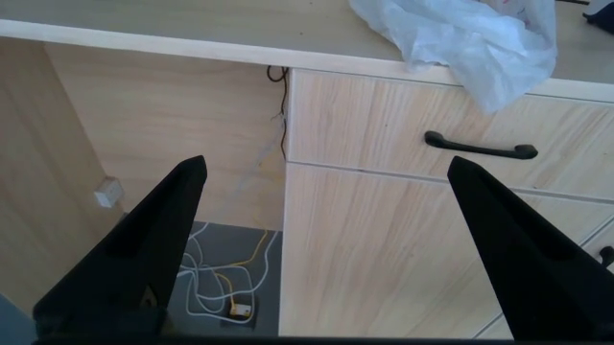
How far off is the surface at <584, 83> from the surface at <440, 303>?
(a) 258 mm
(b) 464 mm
(b)
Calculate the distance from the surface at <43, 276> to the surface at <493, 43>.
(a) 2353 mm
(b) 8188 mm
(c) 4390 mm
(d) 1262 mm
(d)
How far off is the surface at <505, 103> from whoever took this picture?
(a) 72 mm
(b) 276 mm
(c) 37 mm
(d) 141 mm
(b)
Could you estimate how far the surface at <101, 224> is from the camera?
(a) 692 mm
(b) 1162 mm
(b)
